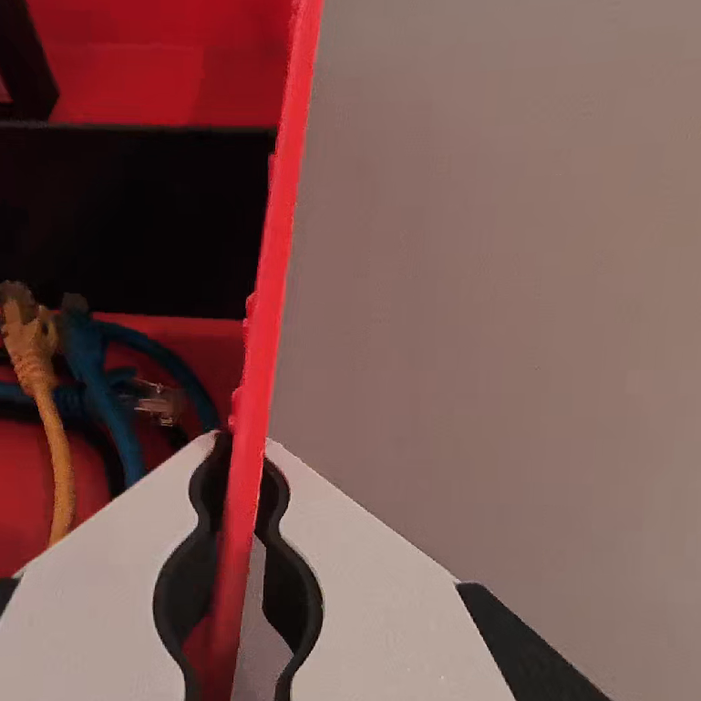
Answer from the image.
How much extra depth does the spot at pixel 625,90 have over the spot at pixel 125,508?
21.7 centimeters

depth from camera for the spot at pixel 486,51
33.0 centimeters

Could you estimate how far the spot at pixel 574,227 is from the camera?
28.4 centimeters

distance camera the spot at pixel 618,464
23.6 centimeters

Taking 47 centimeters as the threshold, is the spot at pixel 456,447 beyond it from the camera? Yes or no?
no

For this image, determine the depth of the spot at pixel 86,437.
21.5 centimeters

